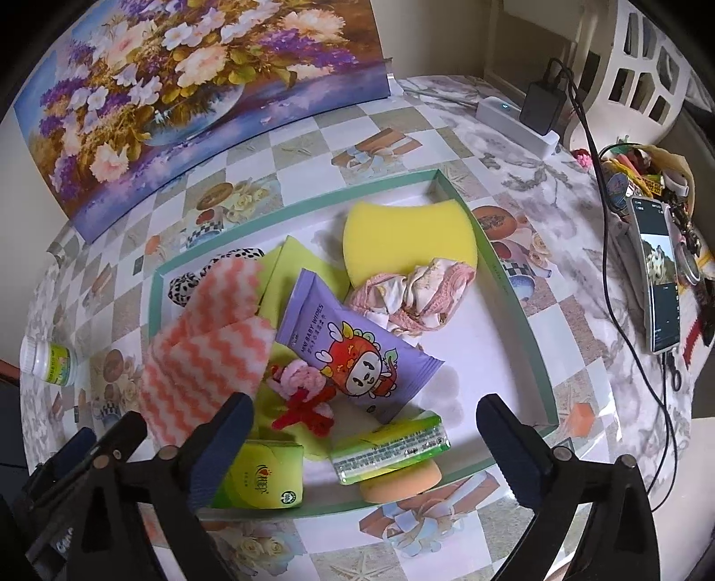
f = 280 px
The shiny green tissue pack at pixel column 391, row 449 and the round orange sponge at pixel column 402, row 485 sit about 2 cm from each other.
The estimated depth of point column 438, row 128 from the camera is 28 cm.
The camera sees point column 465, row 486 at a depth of 16 cm.
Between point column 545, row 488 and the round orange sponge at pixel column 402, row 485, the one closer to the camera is point column 545, row 488.
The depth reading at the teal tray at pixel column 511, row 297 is 18 cm.
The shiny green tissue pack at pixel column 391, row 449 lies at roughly 13 cm from the camera.
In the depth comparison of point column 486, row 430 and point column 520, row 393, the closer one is point column 486, row 430.
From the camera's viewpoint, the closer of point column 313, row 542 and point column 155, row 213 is point column 313, row 542.
